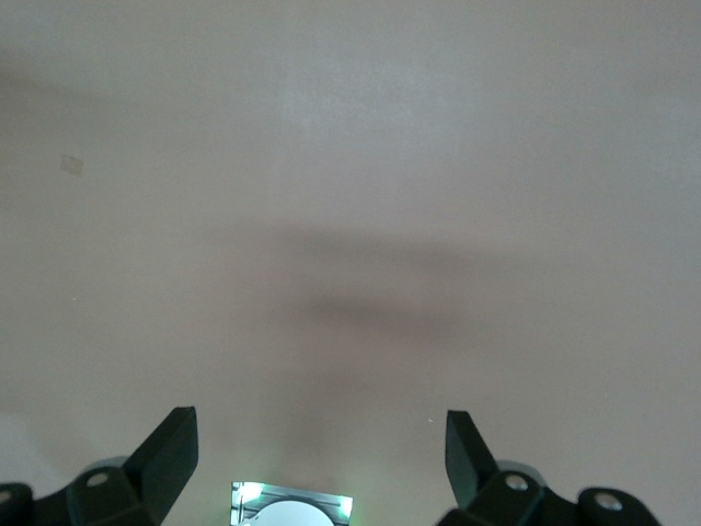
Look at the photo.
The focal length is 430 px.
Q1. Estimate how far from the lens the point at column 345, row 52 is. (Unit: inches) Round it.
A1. 21 in

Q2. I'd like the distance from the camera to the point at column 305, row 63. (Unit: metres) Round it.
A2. 0.53 m

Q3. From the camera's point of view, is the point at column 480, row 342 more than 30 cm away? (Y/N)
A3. Y

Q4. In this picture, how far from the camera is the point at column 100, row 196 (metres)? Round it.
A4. 0.58 m

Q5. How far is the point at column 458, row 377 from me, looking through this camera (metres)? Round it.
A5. 0.62 m

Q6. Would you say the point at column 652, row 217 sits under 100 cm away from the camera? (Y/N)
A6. Y

